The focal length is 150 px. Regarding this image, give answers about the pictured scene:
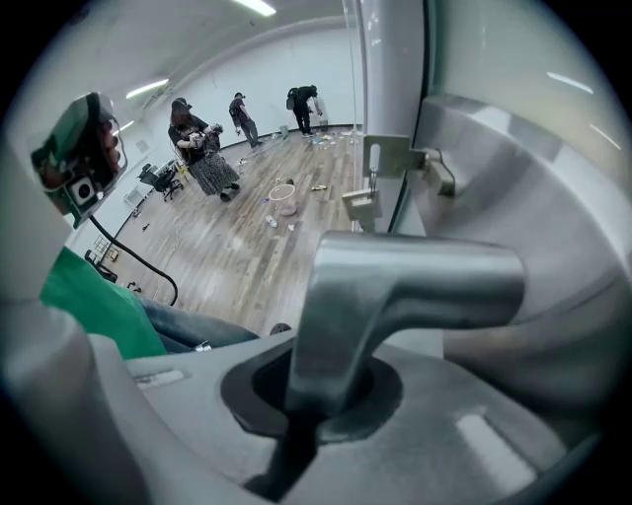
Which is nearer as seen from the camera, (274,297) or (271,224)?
(274,297)

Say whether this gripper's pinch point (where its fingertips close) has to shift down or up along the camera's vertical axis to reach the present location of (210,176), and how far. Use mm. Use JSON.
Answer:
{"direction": "up", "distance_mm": 1134}

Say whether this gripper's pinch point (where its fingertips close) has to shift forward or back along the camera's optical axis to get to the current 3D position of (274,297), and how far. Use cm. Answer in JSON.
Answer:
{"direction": "forward", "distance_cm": 109.4}

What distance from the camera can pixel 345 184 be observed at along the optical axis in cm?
174.1

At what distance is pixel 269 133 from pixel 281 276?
417.6cm

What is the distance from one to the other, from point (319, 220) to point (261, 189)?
1.150 m

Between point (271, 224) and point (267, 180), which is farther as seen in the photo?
point (267, 180)

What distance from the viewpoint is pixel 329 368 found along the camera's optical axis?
60 millimetres

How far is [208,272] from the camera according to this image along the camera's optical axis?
142.2 cm

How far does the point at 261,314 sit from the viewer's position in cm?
113.9

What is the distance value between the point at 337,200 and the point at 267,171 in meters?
1.536

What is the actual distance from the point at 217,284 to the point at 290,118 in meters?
4.110

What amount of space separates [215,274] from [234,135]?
438.4 centimetres

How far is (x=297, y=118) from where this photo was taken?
2.763 metres

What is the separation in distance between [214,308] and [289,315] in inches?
30.64

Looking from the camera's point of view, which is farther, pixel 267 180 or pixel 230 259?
pixel 267 180

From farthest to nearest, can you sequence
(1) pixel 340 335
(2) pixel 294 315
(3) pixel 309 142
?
(3) pixel 309 142
(2) pixel 294 315
(1) pixel 340 335

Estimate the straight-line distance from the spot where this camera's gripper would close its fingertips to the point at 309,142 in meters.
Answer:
3.634

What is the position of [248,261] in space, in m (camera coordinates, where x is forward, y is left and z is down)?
(1.425, 0.726, 0.107)

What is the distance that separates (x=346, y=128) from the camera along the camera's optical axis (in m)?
3.145

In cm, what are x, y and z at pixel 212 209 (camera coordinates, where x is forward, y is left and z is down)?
(201.2, 168.9, -66.1)

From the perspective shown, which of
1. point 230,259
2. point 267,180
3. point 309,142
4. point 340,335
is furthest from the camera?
point 309,142

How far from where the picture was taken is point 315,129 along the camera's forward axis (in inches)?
129.00

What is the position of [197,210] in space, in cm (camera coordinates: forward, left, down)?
(209.6, 209.4, -70.2)

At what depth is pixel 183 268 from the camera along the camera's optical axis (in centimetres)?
150.0

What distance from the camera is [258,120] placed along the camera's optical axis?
304.0 cm

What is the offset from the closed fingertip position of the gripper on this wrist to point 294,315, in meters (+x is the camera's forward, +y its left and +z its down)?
(0.993, 0.188, 0.446)
